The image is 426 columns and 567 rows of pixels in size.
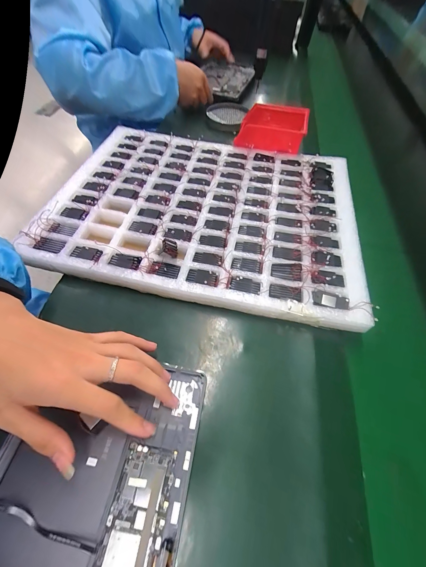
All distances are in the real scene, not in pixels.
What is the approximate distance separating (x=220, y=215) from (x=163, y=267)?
5.34 inches

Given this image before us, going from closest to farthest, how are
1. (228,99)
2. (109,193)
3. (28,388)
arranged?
(28,388) < (109,193) < (228,99)

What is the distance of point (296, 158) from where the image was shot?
0.51 meters

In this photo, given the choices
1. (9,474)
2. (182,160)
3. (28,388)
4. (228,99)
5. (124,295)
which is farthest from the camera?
(228,99)

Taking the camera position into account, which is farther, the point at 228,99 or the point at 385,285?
the point at 228,99

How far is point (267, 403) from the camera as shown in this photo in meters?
0.27

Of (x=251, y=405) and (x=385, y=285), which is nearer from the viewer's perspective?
(x=251, y=405)

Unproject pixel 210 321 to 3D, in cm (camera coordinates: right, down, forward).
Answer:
(-0.3, 5.0, 31.9)

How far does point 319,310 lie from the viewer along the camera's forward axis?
0.30 meters

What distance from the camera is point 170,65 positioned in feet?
1.86

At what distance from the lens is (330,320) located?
29.5 cm

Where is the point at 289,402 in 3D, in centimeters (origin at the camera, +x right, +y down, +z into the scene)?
(8.4, 13.1, 27.1)

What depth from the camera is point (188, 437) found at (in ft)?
0.75

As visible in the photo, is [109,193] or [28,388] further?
[109,193]

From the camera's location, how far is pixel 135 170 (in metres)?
0.46

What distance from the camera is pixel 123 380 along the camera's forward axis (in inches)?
8.61

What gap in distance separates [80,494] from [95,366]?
4.08 inches

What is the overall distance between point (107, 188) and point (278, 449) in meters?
0.45

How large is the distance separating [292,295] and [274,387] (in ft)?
0.38

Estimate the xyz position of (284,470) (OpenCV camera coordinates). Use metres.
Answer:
(0.070, 0.182, 0.240)

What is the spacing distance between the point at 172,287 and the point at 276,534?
0.850 feet

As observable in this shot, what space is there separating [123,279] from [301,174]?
0.39m

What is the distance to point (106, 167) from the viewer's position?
45.4 centimetres
